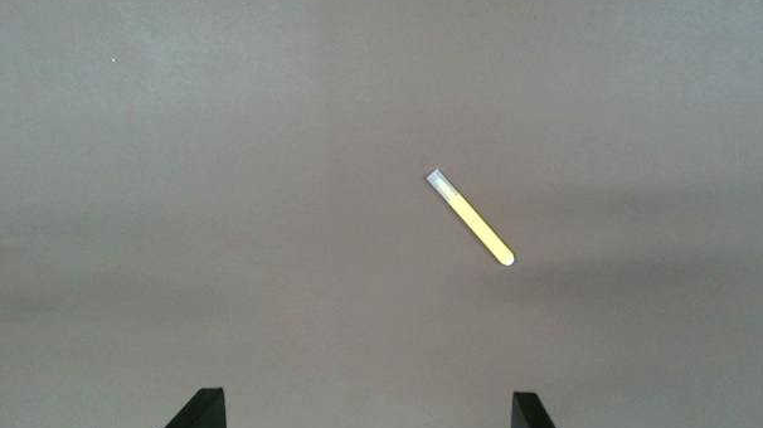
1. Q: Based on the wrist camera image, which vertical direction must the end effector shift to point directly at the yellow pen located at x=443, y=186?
up
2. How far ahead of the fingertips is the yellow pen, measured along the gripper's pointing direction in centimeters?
36.0 centimetres
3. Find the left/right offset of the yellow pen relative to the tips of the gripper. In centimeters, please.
right: 5.4 centimetres
